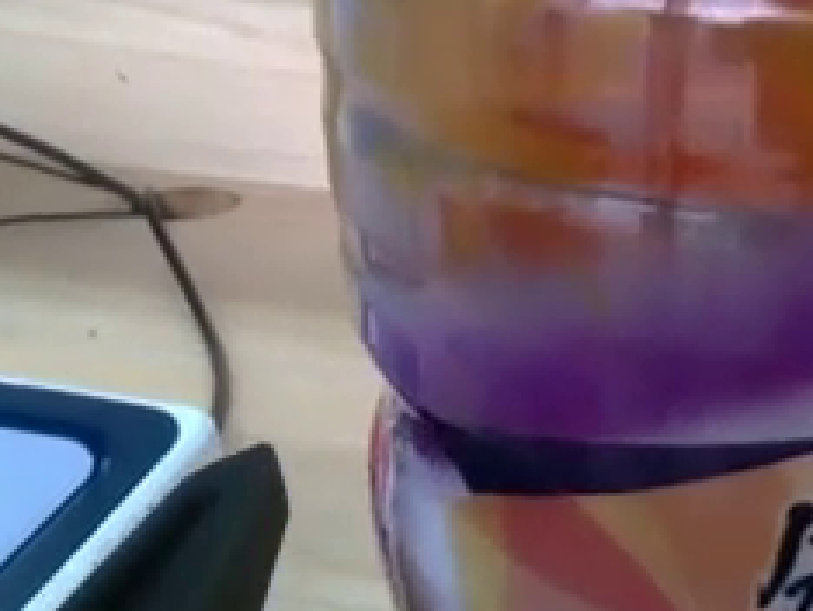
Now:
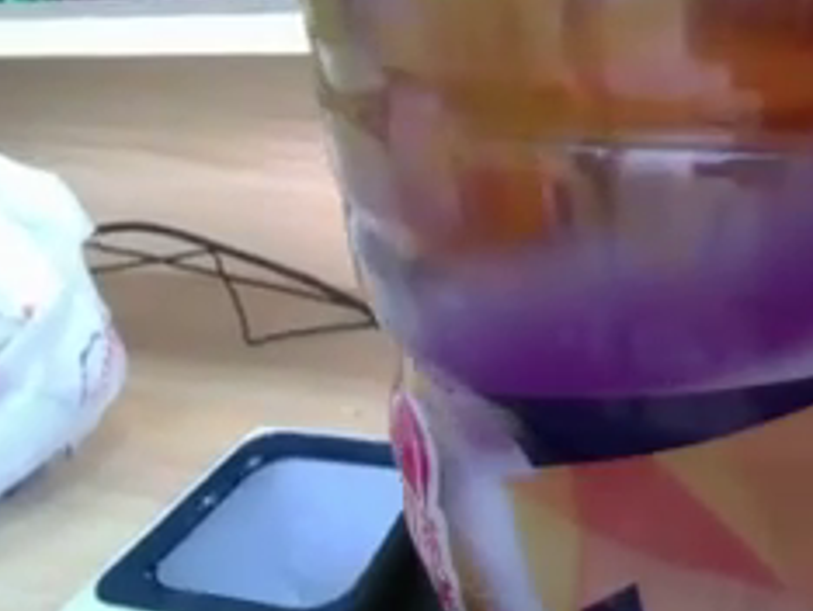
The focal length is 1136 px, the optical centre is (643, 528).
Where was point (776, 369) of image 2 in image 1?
moved
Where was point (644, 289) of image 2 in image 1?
moved
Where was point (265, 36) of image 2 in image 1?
out of view
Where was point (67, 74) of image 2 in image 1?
out of view
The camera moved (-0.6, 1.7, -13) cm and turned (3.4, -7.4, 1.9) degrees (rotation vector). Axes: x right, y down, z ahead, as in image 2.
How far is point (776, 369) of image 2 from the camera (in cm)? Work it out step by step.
Same point in image 1: it moved, so can't triangulate
Depth by eye ~ 6.5 cm
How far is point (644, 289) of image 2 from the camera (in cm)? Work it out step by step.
Same point in image 1: it moved, so can't triangulate
Depth by eye ~ 6.3 cm
